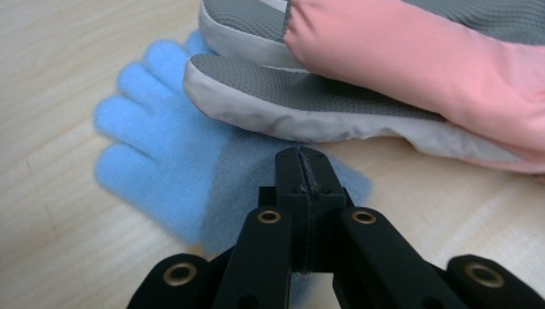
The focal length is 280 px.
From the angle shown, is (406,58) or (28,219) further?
(28,219)

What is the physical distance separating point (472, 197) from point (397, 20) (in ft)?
0.270

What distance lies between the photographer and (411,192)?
0.120 meters

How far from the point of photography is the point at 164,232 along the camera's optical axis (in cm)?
11.9

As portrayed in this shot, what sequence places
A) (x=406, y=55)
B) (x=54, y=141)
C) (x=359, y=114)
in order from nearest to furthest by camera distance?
(x=406, y=55)
(x=359, y=114)
(x=54, y=141)

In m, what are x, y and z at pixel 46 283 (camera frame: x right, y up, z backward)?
(-0.092, -0.053, -0.115)

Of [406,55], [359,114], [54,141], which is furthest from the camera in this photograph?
[54,141]

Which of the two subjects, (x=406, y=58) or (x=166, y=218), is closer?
(x=406, y=58)

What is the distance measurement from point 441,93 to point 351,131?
2.9cm

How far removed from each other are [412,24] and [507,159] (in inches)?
2.45

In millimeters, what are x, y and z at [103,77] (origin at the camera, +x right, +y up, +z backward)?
(-91, 42, -152)

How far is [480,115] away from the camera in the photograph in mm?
88

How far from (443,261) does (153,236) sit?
4.63 inches

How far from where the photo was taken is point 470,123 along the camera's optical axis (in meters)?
0.092

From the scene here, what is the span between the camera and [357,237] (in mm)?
63

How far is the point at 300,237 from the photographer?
0.257 ft

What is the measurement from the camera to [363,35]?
8.3 centimetres

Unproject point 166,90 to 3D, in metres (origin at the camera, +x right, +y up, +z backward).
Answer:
(-0.051, 0.031, -0.137)

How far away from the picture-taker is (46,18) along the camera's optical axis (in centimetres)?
17.2

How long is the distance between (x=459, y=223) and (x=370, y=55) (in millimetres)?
80

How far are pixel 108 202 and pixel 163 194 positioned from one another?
25mm

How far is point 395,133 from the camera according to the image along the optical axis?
0.357 feet

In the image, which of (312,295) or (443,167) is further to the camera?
(443,167)
